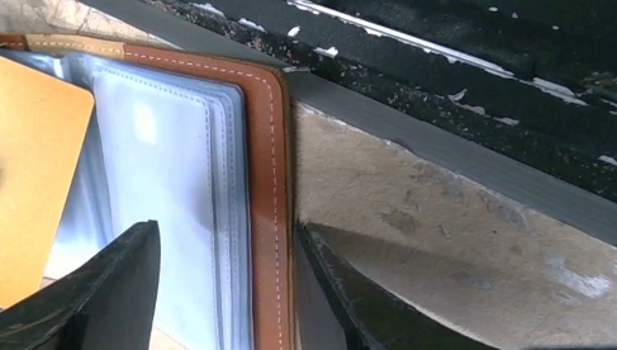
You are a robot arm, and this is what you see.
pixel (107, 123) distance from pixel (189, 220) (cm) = 4.0
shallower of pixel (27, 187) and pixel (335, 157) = pixel (335, 157)
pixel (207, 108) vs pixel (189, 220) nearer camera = pixel (207, 108)
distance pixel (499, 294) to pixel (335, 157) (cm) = 4.8
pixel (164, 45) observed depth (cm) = 15.0
